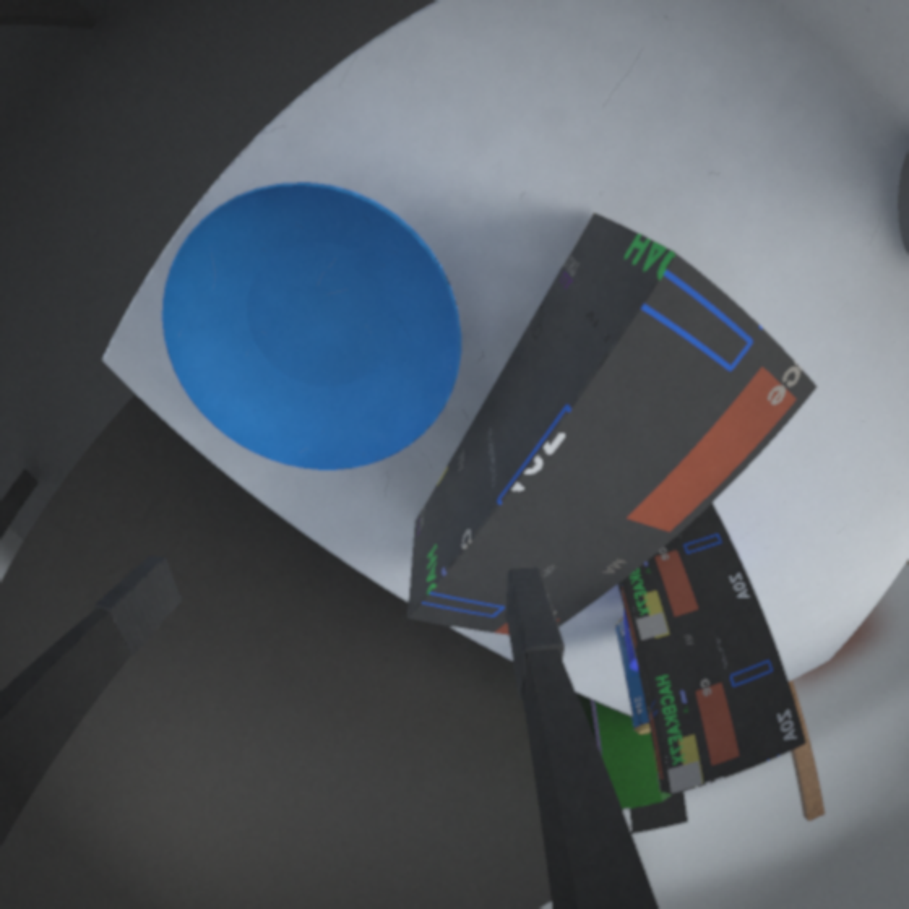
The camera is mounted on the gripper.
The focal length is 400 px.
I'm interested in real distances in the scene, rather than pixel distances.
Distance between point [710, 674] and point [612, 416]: 12.8 centimeters
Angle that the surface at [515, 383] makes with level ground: 90 degrees
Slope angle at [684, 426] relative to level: 0 degrees
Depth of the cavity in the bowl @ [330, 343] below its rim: 3.1 centimeters
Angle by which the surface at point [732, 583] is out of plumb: 0 degrees
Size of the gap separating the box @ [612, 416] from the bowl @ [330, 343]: 2.4 centimeters
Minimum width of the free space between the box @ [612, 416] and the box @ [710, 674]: 0.4 centimeters
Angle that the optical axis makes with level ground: 49 degrees
